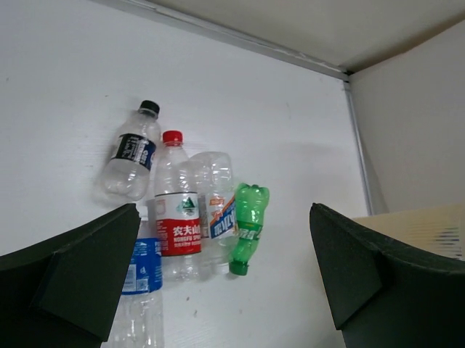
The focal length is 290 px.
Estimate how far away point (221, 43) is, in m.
0.598
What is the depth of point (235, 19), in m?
0.611
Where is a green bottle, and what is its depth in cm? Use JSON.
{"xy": [252, 199], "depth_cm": 50.1}
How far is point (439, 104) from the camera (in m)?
0.730
